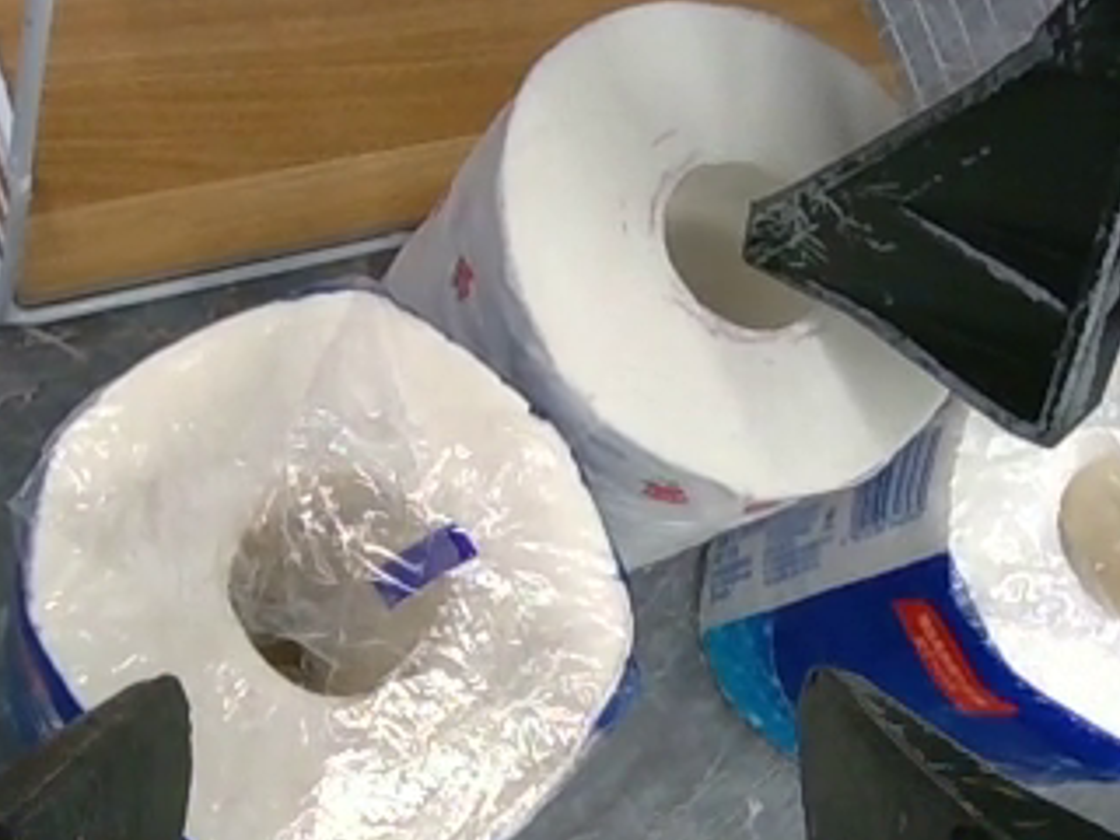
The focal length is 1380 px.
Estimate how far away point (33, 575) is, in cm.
21.8
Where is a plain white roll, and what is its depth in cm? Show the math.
Position in the image: (708, 390)
Endpoints: (532, 66), (876, 467)
Apparent span = √((876 − 532)² + (467 − 66)²) = 528 px
Real span ≈ 10.7 cm
Depth = focal length × real span ÷ apparent span = 1380 × 10.7 ÷ 528 = 28.0 cm
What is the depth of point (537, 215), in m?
0.267
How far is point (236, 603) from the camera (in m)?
0.231
